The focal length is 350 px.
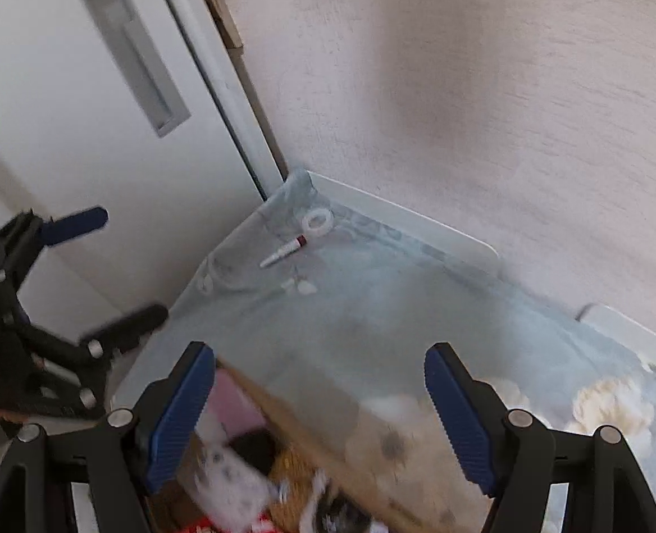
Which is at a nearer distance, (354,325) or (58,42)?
(58,42)

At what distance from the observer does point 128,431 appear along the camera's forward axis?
2.56 inches

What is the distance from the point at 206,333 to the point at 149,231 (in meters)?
0.13

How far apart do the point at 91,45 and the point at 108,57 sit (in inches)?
0.88

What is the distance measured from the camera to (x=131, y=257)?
0.36 metres

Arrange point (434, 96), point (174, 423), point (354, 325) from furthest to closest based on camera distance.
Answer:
point (354, 325) → point (434, 96) → point (174, 423)

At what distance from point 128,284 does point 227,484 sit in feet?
0.91

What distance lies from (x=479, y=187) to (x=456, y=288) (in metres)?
0.12

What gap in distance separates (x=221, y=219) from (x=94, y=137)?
0.650ft

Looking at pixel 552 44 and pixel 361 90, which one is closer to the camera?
pixel 552 44

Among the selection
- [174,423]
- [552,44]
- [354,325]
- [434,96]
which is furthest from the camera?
[354,325]

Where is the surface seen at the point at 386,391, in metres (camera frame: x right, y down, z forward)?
(0.054, 0.113, 0.292)

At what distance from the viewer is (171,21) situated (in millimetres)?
251

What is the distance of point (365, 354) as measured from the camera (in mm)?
322

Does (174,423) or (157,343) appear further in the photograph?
(157,343)

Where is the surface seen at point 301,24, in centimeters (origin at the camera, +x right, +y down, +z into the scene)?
(-2.2, -22.1, 25.7)

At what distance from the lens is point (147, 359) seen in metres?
0.34

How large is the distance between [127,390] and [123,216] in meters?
0.19

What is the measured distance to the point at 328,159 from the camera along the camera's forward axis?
1.292ft

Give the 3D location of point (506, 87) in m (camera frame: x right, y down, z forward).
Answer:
(0.130, -0.126, 0.196)

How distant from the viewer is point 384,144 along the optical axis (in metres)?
0.33

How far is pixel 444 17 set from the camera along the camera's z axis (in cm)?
18.1

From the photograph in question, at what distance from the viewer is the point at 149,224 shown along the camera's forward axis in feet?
1.15
